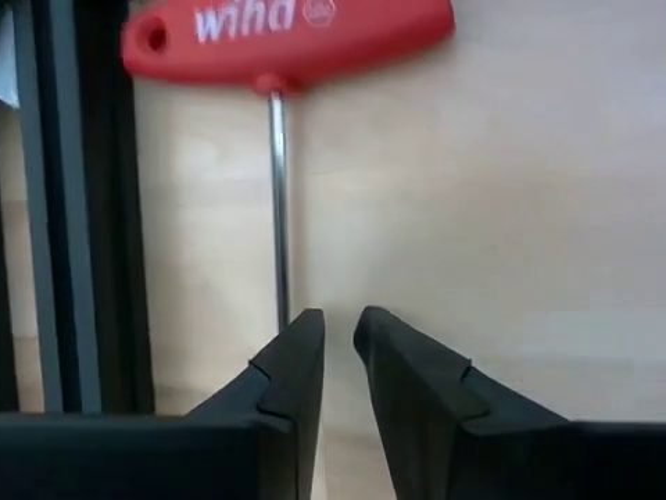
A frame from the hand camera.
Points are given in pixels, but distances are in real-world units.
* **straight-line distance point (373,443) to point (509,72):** 7.8 cm.
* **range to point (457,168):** 8.4 cm.
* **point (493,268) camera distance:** 8.3 cm.
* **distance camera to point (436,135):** 8.4 cm.
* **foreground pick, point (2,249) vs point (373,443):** Point (373,443).
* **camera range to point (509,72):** 7.9 cm.
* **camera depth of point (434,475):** 6.7 cm.
